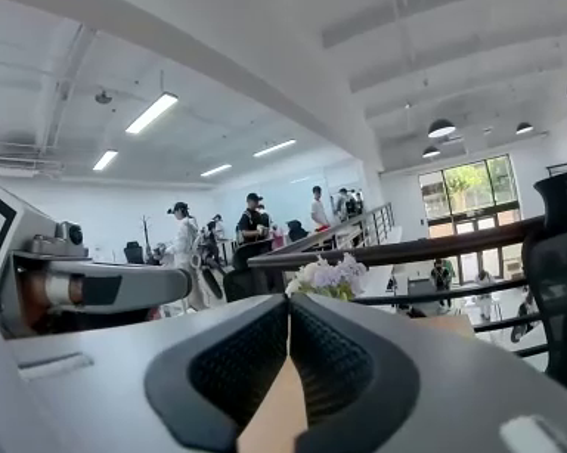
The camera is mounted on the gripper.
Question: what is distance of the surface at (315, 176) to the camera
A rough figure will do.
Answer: 5.7 m

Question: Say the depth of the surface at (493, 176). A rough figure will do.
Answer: 5.2 m

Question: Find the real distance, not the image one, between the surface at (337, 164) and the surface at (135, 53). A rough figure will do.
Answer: 4.9 m

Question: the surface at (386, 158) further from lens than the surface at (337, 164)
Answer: yep

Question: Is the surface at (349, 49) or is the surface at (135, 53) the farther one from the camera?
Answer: the surface at (349, 49)

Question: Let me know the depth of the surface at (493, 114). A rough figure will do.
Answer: 4.4 m

